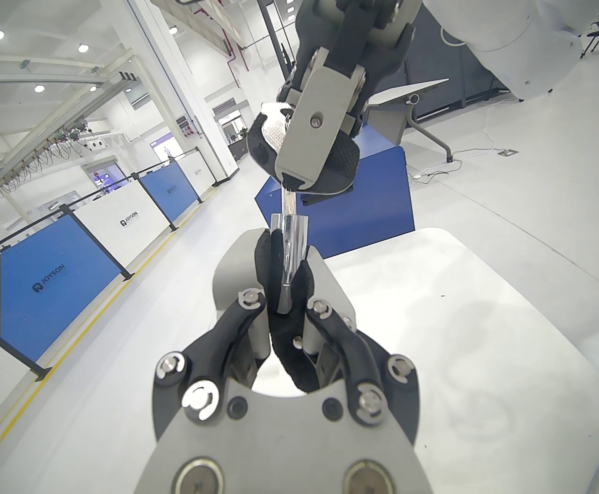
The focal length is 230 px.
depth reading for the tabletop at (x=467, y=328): 340 millimetres
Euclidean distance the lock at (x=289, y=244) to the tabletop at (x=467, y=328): 387 millimetres
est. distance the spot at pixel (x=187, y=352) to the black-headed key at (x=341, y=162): 114 millimetres
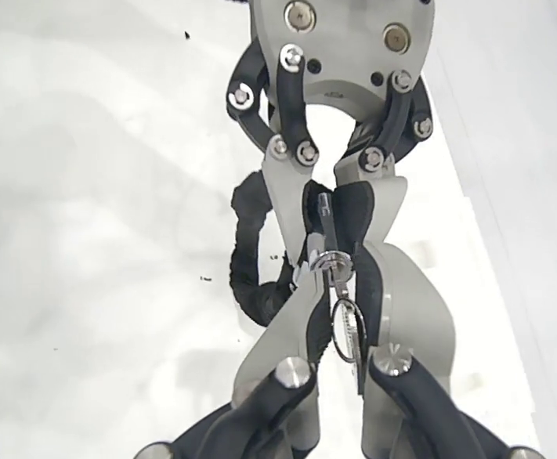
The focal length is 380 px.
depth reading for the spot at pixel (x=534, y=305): 1201 millimetres
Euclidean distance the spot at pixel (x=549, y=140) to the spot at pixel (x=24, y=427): 1910 millimetres
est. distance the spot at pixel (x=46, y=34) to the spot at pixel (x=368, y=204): 520 millimetres
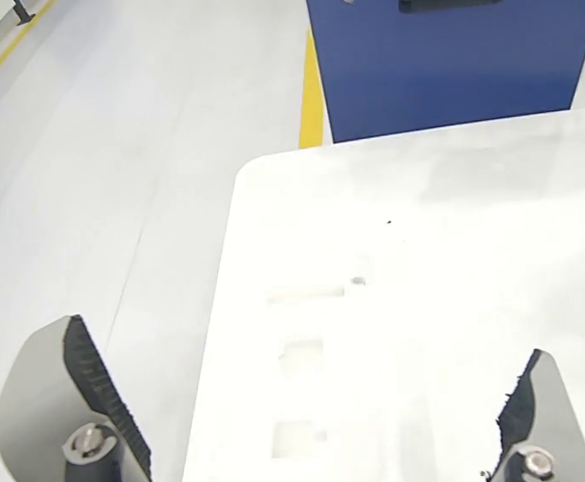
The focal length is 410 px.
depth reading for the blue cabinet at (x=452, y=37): 655 millimetres
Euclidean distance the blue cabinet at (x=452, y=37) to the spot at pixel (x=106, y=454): 724 millimetres
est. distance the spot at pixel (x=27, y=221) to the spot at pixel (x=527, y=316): 2065 millimetres
